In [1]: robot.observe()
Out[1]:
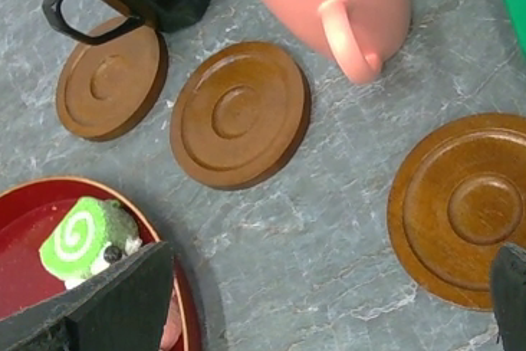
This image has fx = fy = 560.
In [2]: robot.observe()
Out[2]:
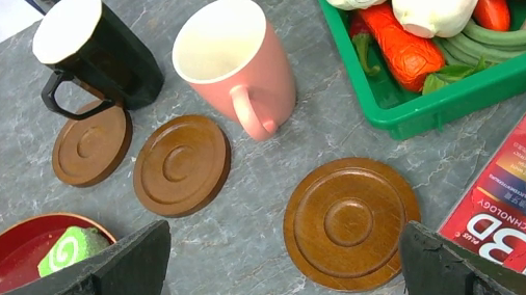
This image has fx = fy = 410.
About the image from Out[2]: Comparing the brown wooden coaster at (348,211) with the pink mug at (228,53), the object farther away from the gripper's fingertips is the pink mug.
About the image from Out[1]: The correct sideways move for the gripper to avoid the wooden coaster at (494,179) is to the left.
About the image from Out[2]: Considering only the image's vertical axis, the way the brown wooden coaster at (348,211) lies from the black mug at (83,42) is down.
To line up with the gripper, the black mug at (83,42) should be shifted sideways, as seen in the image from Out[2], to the right.
